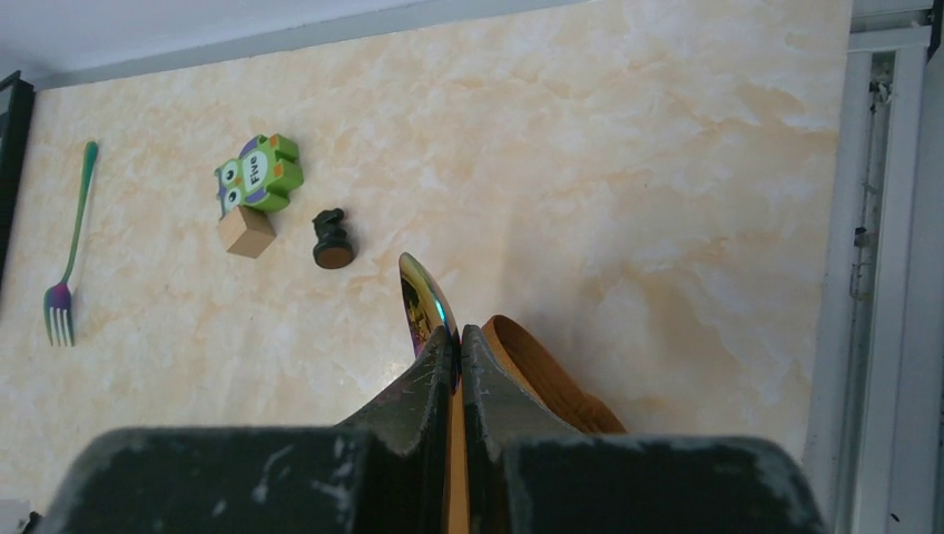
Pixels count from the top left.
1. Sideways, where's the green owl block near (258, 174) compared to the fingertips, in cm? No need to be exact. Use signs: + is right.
-15
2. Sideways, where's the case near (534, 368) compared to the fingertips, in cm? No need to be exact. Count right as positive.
3
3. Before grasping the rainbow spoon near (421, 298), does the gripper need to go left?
yes
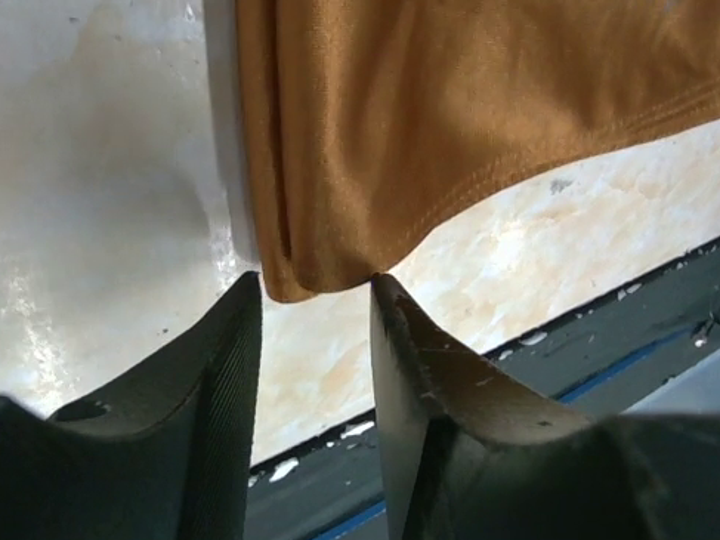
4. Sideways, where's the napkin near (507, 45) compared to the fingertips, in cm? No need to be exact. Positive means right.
5
